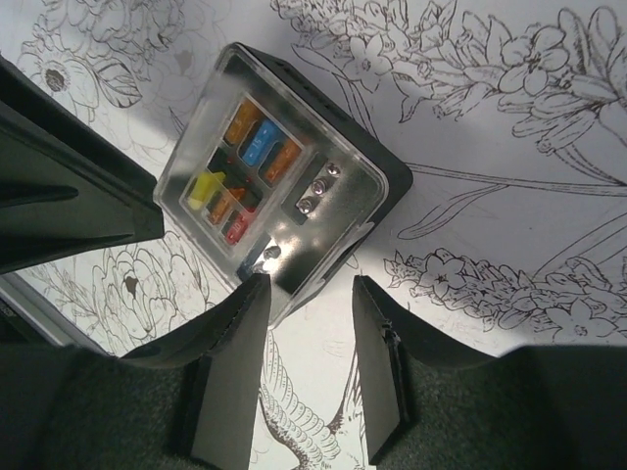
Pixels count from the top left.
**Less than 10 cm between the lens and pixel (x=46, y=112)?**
no

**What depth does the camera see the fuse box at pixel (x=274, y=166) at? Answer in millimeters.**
149 mm

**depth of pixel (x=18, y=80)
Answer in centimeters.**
15.1 cm

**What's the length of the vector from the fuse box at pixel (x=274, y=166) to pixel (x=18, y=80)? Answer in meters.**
0.108 m

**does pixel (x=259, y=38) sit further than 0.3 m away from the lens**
no

